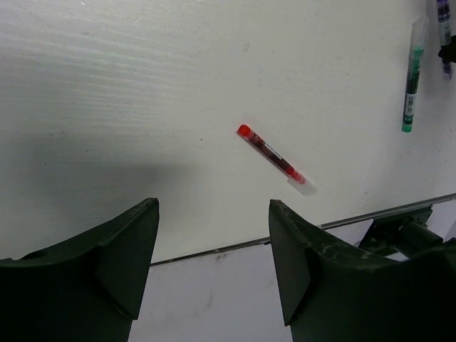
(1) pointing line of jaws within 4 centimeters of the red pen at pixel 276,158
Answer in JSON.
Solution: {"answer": false}
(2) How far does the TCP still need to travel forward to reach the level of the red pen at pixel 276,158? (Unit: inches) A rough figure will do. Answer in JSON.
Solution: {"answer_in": 4}
